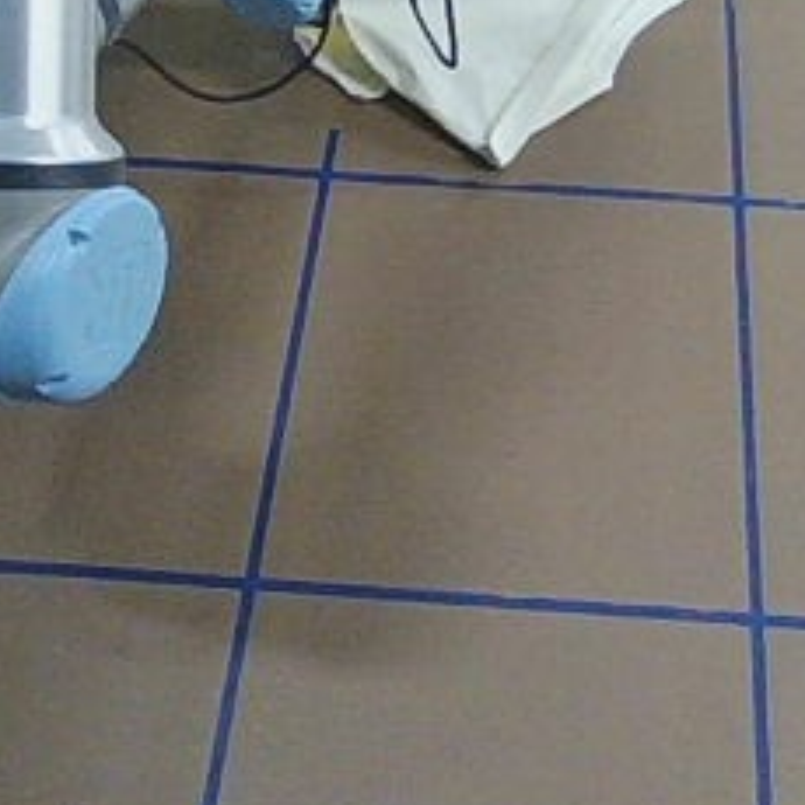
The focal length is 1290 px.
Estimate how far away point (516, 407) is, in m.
1.104
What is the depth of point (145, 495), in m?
1.059
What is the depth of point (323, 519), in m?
1.050
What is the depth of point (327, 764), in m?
0.943
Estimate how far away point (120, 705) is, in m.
0.966
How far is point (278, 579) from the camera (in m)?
1.020
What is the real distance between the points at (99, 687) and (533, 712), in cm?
32.8
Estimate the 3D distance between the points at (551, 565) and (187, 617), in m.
0.286
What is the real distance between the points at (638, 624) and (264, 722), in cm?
29.2
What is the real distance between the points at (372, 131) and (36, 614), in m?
0.536
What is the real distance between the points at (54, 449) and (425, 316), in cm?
33.3
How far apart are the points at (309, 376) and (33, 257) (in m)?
0.509
